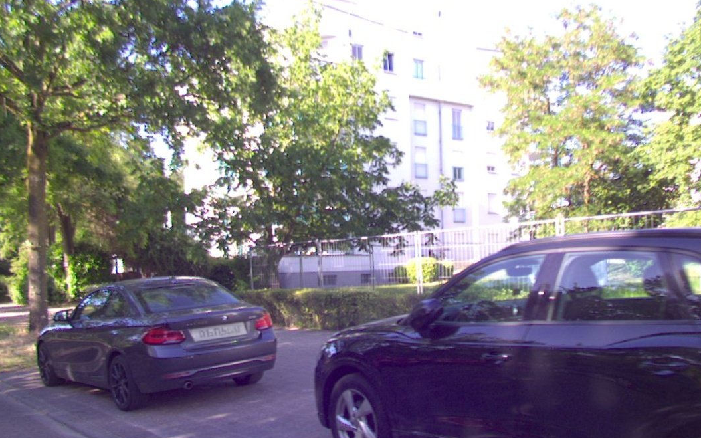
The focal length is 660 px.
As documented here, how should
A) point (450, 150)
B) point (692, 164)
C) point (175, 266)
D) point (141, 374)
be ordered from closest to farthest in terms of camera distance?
point (141, 374) → point (692, 164) → point (175, 266) → point (450, 150)

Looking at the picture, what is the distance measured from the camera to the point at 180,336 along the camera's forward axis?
7.08 meters

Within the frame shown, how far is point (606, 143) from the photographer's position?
2485cm

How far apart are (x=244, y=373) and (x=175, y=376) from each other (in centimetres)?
76

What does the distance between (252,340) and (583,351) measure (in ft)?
16.6

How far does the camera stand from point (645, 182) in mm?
28541

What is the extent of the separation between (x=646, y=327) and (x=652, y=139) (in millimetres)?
26143

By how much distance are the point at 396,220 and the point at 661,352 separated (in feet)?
71.5

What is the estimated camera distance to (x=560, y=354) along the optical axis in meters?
3.28

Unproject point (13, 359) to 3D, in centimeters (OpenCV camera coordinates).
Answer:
(-622, 255, 1240)

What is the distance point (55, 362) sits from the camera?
9.10 meters

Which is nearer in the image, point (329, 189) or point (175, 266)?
point (329, 189)

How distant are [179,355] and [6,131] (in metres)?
16.7

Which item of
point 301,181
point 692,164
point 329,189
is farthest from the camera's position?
point 692,164

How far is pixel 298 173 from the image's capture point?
20661 millimetres

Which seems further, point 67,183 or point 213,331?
point 67,183

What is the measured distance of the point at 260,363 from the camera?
7612 mm

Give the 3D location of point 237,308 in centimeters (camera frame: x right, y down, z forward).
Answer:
(-131, 102, 773)

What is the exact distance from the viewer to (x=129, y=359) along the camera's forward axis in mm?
7080

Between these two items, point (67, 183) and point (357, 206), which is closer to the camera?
point (357, 206)

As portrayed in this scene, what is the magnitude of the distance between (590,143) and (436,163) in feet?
62.8

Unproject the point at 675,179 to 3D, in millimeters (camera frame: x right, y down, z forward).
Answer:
(12495, -1465, 25121)

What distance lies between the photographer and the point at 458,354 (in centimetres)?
381
